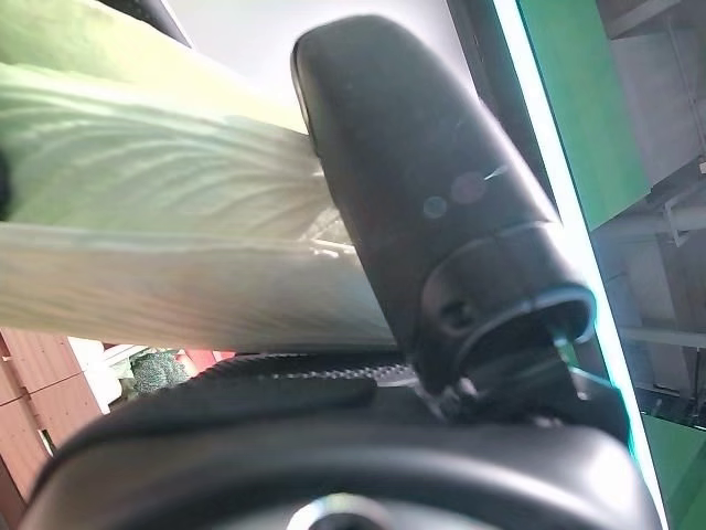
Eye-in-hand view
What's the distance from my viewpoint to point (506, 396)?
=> 55 mm
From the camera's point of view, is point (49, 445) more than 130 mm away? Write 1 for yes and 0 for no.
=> 1
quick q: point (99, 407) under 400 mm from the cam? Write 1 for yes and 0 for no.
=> 1
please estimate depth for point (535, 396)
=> 55 mm
